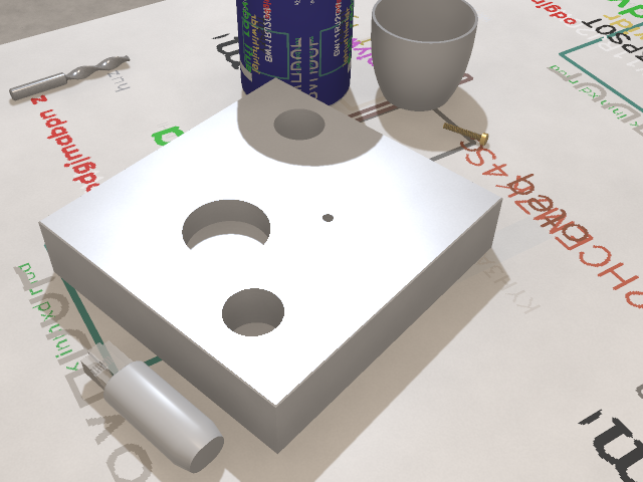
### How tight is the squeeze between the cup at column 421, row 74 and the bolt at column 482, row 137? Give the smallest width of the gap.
Approximately 1.3 cm

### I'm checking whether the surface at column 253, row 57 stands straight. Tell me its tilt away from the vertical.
Approximately 0 degrees

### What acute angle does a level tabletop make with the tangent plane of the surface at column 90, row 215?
Approximately 0 degrees

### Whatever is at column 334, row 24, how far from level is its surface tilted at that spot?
Approximately 90 degrees

